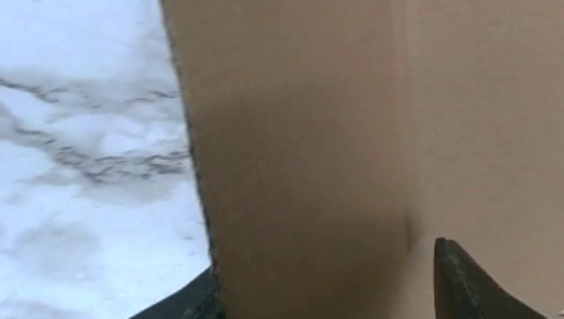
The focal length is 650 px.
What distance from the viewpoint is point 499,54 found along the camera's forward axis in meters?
0.171

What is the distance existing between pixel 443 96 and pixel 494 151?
23 mm

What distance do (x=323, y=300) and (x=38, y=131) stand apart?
10.7 centimetres

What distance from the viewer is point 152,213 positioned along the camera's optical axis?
0.201m

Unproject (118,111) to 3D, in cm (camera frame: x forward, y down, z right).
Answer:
(19.0, -1.4, -4.5)

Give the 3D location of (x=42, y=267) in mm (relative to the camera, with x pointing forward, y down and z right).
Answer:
(211, 33, -73)

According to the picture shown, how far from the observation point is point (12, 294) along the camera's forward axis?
0.708 ft

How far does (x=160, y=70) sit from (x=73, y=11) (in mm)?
27

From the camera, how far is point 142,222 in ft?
0.663

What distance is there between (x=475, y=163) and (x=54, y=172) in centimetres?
12.2

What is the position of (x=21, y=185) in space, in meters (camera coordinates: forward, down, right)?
(0.202, 0.008, -0.075)

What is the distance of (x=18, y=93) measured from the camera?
0.192 meters

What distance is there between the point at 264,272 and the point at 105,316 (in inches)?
4.67

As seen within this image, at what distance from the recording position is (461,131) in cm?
18.0

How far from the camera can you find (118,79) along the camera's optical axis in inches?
7.37

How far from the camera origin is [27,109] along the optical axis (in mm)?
193

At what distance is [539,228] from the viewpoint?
0.188 meters

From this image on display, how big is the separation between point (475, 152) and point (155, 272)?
105 millimetres
